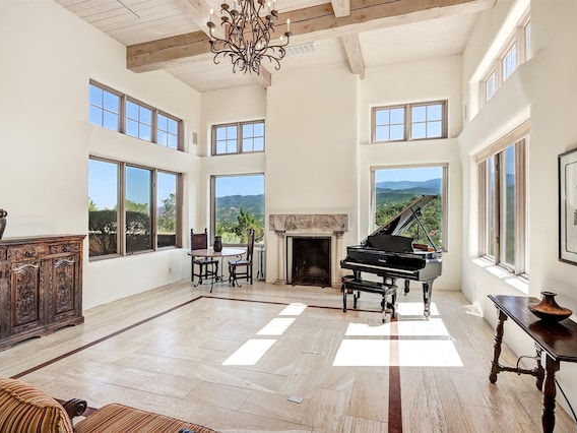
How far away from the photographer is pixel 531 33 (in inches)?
114

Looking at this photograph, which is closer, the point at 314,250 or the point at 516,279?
the point at 516,279

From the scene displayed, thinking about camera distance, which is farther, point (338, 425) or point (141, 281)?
point (141, 281)

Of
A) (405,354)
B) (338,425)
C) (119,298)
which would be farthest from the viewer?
(119,298)

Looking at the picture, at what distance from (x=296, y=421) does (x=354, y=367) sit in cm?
97

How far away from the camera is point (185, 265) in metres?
7.06

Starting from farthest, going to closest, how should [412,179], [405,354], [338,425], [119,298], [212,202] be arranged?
1. [212,202]
2. [412,179]
3. [119,298]
4. [405,354]
5. [338,425]

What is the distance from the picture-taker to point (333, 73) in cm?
633

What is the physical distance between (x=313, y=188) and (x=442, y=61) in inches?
134

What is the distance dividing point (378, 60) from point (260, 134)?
2864 mm

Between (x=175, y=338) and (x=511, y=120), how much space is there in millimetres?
4426

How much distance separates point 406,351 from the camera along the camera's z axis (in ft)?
11.1

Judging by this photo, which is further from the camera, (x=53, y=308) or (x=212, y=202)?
(x=212, y=202)

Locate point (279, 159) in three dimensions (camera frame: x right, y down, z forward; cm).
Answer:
(-18, -120, 667)

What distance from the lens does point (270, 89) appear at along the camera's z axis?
6.73 m

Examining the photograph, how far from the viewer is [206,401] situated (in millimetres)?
2439

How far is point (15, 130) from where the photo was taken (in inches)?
155

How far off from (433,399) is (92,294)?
4776mm

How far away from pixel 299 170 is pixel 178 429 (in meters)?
5.57

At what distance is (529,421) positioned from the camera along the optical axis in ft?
7.28

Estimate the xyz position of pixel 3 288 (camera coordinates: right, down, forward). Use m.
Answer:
(-3.01, 0.76, 3.34)

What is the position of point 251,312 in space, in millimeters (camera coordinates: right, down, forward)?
(-547, 1416, 4682)

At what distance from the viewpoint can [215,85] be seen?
23.6 feet
